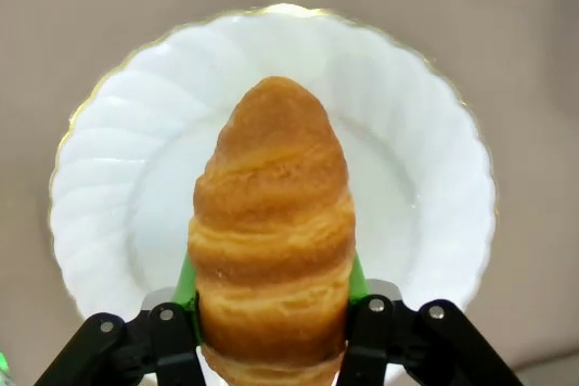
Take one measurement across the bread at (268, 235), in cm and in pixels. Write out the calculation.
Physical size ≈ 4.7 cm
Edge pixels: (189, 235), (354, 235)
Apparent size = 354 - 189 = 165 px
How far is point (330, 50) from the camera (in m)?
0.15
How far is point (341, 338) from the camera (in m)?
0.10
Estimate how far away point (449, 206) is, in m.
0.17
